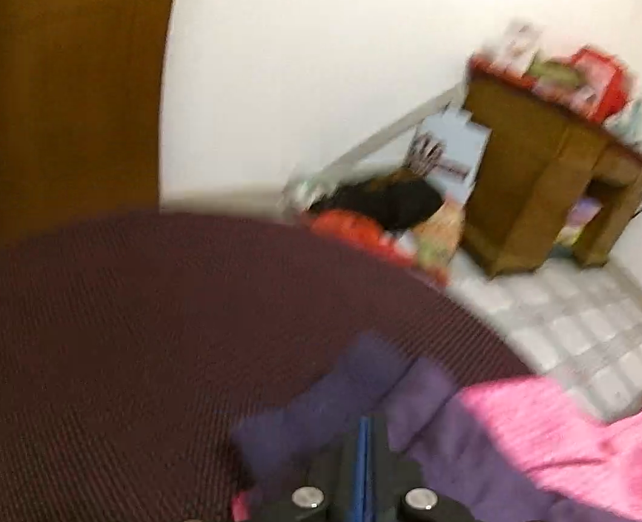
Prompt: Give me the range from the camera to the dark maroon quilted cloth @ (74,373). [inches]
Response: 6.7 in.

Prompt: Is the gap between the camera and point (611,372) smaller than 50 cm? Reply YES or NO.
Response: NO.

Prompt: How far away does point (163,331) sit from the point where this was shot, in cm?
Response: 20.9 cm.

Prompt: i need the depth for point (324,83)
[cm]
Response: 116.1 cm.

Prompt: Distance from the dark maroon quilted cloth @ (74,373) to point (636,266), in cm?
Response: 226.5 cm.

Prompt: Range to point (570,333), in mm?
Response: 1187 mm.

